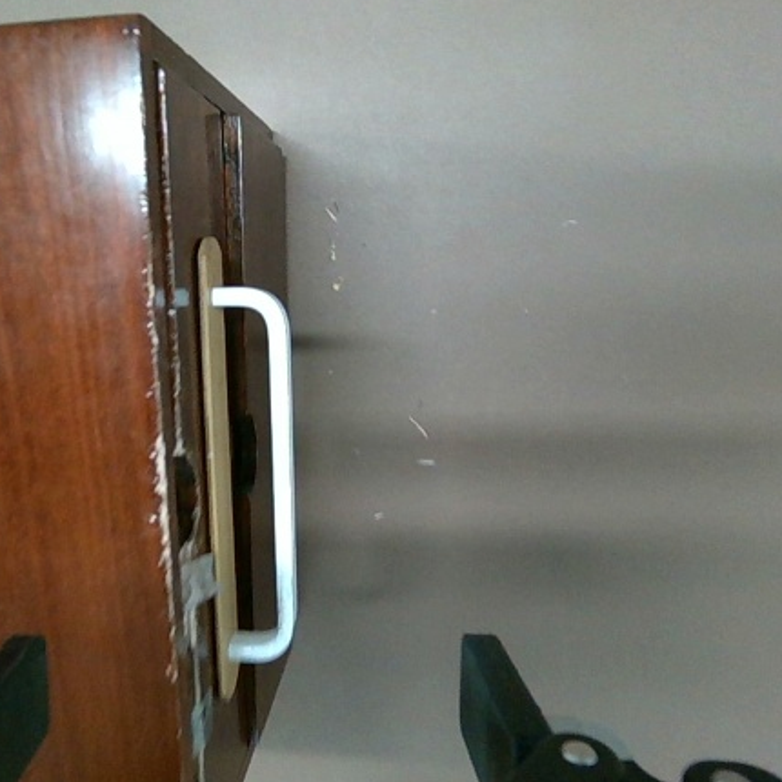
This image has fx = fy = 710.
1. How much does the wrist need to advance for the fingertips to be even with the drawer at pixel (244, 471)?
Around 6.7 inches forward.
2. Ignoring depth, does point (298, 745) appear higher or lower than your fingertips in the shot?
In the shot, point (298, 745) appears lower than the fingertips.
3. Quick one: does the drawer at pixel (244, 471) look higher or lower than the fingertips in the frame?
The drawer at pixel (244, 471) is higher in the frame.
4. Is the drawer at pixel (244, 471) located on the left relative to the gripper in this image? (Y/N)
Y
